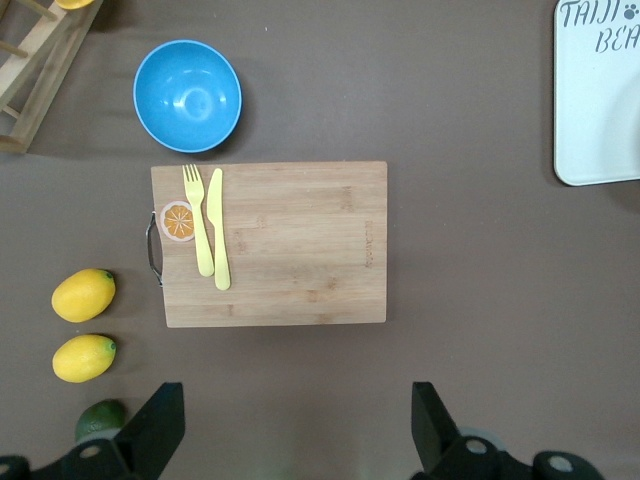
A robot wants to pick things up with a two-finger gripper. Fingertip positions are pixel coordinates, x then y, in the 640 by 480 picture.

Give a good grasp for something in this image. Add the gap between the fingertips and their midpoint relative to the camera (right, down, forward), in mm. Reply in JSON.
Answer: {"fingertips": [[72, 266], [105, 318]], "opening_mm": 86, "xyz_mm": [-334, 69, 550]}

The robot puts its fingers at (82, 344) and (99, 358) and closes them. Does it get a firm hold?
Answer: No

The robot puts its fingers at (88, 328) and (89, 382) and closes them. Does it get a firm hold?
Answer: Yes

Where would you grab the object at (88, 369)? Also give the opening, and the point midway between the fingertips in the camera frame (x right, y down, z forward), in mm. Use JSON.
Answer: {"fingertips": [[66, 333], [108, 376]], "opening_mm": 87, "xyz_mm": [-345, 163, 564]}

